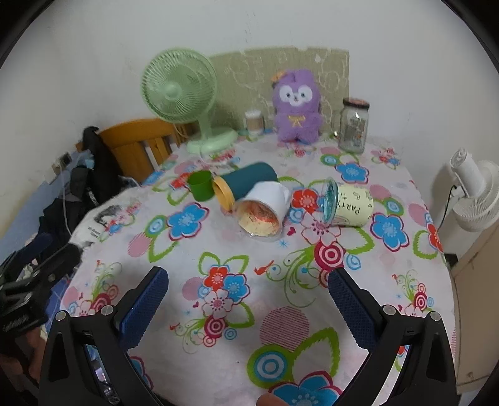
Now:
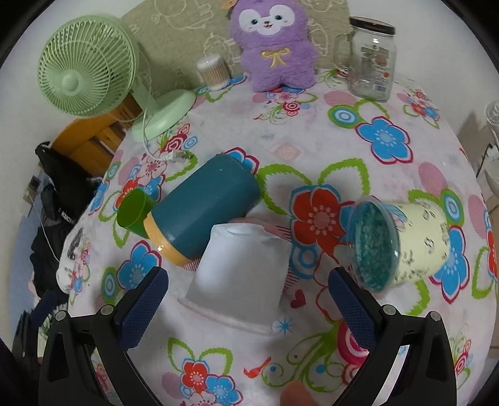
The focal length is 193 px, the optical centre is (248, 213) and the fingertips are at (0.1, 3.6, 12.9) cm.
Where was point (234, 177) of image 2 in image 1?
[267, 170]
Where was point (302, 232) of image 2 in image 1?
[296, 204]
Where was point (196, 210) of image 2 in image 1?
[246, 178]
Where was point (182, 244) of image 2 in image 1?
[235, 191]
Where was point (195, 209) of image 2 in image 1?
[246, 178]
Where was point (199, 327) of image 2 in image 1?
[229, 244]
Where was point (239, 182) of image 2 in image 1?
[269, 172]
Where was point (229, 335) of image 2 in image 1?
[249, 247]
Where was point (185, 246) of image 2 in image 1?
[236, 193]
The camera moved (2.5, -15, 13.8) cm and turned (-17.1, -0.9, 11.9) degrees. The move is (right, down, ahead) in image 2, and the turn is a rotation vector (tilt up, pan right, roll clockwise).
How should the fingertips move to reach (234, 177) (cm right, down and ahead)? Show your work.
Match in image 1: (267, 170)
Lens distortion: small
With the camera's turn undone = (267, 170) rotated by (17.1, 0.9, -11.9) degrees = (256, 99)
Disparity in y = 99 − 177 = -78 px
Pixels from centre = 99 − 213 = -114 px
Depth = (focal length × move down − pixels from centre × move ahead) ÷ disparity = (193 × (-15) − (-114) × 13.8) ÷ (-78) = (-2895 − (-1573.2)) ÷ (-78) = -1321.8 ÷ (-78) = 16.9 cm
Right of the camera = (x − centre x) × depth ÷ focal length = (234 − 248) × 16.9 ÷ 193 = -1.2 cm
Down from the camera = (y − centre y) × depth ÷ focal length = (177 − 213) × 16.9 ÷ 193 = -3.2 cm
From the fingertips = (right, down, depth) − fingertips = (-1.2, -3.2, 16.9) − (0.1, 3.6, 12.9) = (-1.3, -6.8, 4.0) cm
Would closing now pinch that exact spot? no
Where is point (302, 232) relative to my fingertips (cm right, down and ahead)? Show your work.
Match in image 1: (296, 204)
Lens distortion: small
With the camera's turn undone = (296, 204) rotated by (17.1, 0.9, -11.9) degrees = (293, 133)
Disparity in y = 133 − 232 = -99 px
Pixels from centre = 133 − 213 = -80 px
Depth = (focal length × move down − pixels from centre × move ahead) ÷ disparity = (193 × (-15) − (-80) × 13.8) ÷ (-99) = (-2895 − (-1104)) ÷ (-99) = -1791 ÷ (-99) = 18.1 cm
Right of the camera ≈ 5.3 cm
Down from the camera ≈ 1.8 cm
From the fingertips = (right, down, depth) − fingertips = (5.3, 1.8, 18.1) − (0.1, 3.6, 12.9) = (5.2, -1.8, 5.2) cm
Would closing now pinch that exact spot? no
